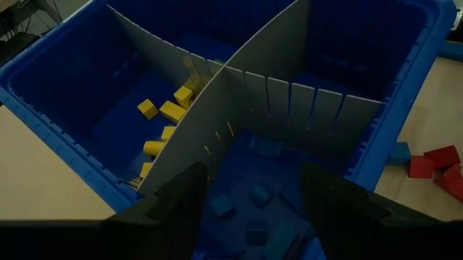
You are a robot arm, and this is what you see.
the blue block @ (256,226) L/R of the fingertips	Right
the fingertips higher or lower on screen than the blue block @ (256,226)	Higher
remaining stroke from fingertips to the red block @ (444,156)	23.5 cm
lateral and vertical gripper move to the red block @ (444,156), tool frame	Right: 32.2 cm, down: 10.5 cm
